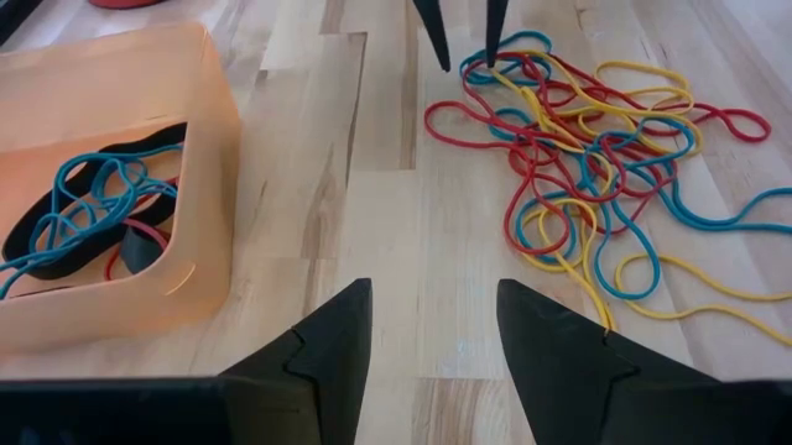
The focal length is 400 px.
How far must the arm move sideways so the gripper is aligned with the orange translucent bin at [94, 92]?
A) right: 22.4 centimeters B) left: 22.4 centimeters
B) left: 22.4 centimeters
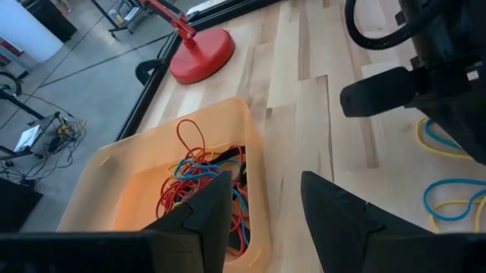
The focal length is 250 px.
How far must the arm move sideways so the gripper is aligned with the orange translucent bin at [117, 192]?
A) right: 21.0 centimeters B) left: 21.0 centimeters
B) left: 21.0 centimeters
